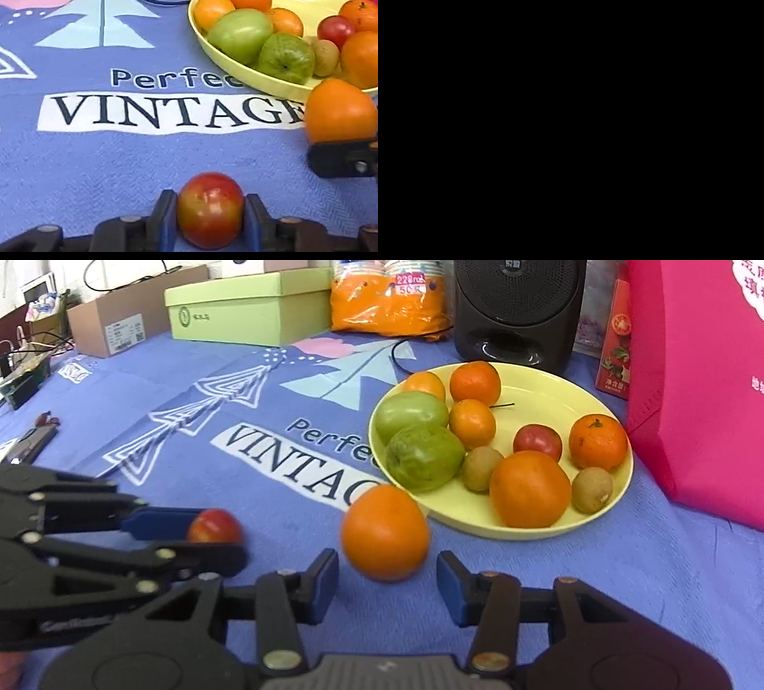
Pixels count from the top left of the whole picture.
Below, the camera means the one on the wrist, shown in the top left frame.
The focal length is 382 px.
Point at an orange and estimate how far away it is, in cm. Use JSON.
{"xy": [341, 111], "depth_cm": 19.1}
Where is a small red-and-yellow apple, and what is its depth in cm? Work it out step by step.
Location: (210, 210)
Edge pixels: (210, 172), (210, 249)
Span in the image = 249 − 172 = 77 px
True span ≈ 3.0 cm
Depth = focal length × true span ÷ span in the image = 382 × 3.0 ÷ 77 = 14.9 cm
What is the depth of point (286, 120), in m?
0.228
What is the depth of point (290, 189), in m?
0.183
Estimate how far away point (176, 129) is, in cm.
20.8
